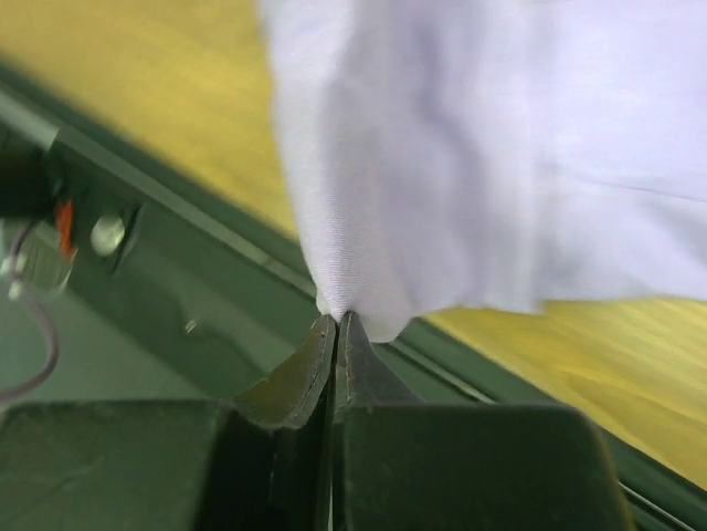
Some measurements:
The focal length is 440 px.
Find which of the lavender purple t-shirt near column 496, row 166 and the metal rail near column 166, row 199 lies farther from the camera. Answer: metal rail
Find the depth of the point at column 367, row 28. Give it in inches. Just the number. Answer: 9.9
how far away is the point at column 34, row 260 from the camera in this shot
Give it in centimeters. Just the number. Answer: 40.7
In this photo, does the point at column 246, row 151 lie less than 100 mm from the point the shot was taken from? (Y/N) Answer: N
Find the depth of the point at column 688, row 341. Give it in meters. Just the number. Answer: 0.246
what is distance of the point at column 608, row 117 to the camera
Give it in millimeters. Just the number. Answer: 242
